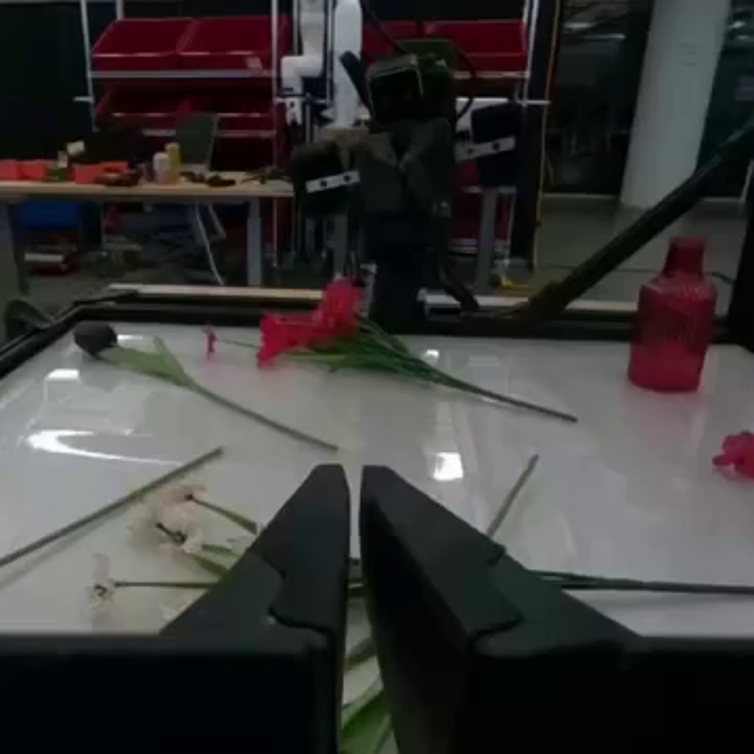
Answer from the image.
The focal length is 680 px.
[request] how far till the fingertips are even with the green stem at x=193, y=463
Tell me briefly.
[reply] Roughly 13.0 in ahead of the tips.
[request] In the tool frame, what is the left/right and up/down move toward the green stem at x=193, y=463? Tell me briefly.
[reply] Go 3.3 in to the left and 6.3 in down.
